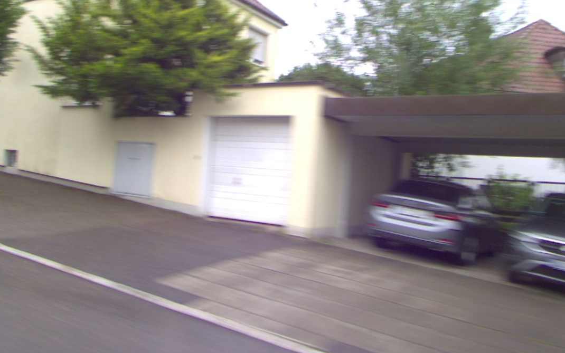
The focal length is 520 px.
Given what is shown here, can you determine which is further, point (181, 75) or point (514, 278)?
point (181, 75)

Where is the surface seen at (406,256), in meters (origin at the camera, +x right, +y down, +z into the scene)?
(2.26, 1.40, 9.49)

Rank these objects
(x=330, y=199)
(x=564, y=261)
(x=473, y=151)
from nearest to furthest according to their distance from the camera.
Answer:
(x=564, y=261) < (x=330, y=199) < (x=473, y=151)

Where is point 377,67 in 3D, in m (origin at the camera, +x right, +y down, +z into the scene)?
(2.92, -3.24, 16.06)

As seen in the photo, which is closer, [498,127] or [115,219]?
[498,127]

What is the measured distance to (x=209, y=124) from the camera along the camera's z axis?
11389mm

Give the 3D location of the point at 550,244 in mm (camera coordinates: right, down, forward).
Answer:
(3876, 946, 7593)

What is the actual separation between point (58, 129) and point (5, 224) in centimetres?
587

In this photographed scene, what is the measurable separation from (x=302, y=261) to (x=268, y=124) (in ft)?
12.4

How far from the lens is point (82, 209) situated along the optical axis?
1058 cm

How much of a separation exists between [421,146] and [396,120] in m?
3.52

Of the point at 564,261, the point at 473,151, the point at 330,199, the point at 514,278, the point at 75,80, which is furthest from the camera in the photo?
the point at 473,151

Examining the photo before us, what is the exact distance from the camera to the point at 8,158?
15.2 metres

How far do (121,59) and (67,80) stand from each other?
7.32 ft

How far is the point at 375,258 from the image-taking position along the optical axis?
8822mm

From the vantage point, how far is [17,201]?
10496mm

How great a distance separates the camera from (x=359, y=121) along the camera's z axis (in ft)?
34.2

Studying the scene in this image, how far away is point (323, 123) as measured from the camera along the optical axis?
1008 centimetres

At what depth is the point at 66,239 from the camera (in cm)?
795

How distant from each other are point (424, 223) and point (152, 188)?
625cm

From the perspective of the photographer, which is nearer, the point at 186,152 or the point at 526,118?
the point at 526,118

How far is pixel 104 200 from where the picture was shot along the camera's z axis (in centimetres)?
1205

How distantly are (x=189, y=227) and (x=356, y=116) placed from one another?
12.4ft
